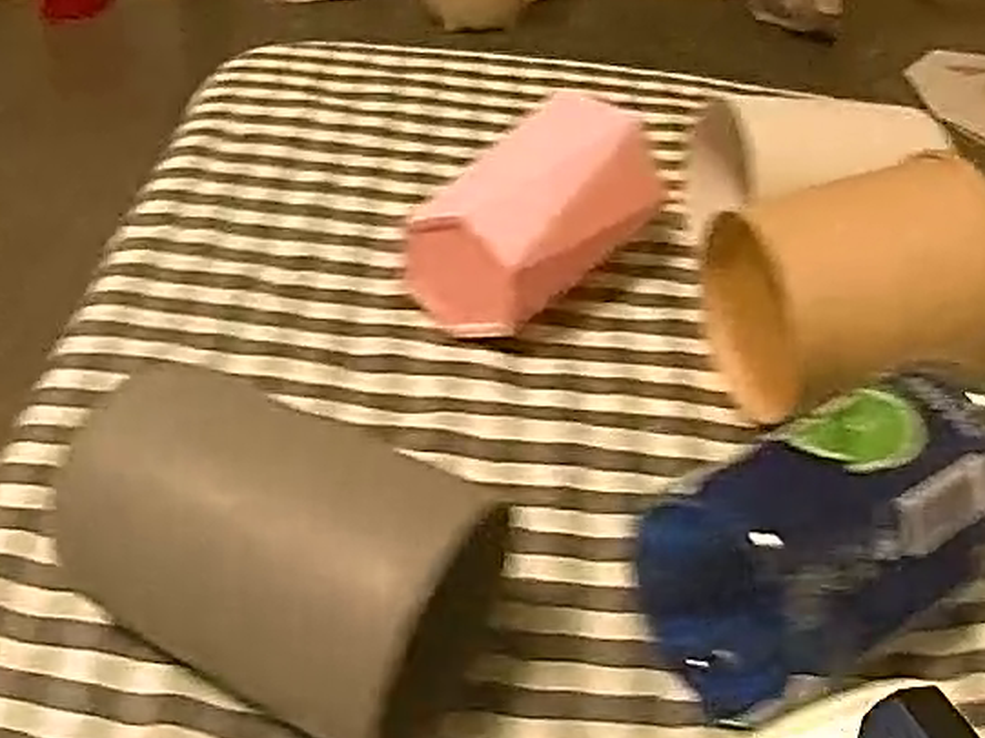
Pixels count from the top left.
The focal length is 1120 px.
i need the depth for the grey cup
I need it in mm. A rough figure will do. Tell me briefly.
It's 235 mm away.
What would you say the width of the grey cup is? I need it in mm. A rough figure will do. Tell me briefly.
Around 67 mm across.
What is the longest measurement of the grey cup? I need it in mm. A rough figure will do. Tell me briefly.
I'd put the grey cup at 116 mm.
